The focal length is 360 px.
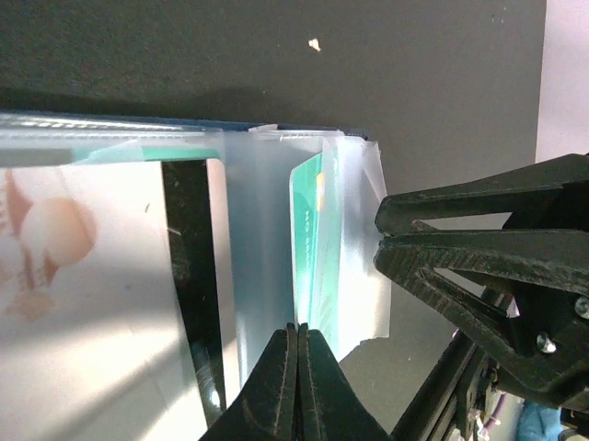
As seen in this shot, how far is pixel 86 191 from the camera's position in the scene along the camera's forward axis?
70 mm

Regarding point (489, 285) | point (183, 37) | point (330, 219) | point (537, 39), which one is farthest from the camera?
point (537, 39)

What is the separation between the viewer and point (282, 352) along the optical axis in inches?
2.99

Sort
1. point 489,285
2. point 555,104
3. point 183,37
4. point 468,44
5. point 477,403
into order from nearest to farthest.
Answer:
point 183,37, point 489,285, point 468,44, point 477,403, point 555,104

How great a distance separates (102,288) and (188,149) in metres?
0.04

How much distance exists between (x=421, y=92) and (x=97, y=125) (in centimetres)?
18.0

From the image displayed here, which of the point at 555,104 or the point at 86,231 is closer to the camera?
the point at 86,231

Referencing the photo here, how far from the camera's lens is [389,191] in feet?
0.62

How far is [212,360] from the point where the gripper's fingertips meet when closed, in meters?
0.02

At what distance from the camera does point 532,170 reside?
13.7 cm

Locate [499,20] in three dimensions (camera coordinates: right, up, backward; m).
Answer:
(0.176, 0.176, -0.309)

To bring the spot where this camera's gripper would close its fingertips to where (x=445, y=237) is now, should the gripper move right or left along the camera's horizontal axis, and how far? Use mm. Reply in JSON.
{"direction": "right", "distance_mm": 50}

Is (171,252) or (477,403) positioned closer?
(171,252)

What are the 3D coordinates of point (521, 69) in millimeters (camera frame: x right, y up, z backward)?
(248, 169, -391)

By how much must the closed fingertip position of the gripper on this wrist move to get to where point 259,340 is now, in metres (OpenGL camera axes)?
(-0.012, -0.003, -0.016)

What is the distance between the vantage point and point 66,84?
7.5 cm

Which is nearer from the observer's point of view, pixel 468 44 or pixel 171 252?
pixel 171 252

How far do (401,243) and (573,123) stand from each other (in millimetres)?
566

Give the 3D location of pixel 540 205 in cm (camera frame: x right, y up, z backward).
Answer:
(9.3, 0.7, -13.5)

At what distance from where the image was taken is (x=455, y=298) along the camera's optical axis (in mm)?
132

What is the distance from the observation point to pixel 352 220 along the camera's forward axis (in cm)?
14.3

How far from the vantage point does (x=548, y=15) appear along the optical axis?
1.552 feet

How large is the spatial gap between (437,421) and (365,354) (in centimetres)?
17.1

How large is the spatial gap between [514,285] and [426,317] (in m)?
0.11

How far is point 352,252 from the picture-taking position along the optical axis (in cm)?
14.6

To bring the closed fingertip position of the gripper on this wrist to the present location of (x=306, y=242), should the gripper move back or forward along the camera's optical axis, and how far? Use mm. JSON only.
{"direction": "forward", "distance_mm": 20}

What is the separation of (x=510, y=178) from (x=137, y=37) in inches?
5.22
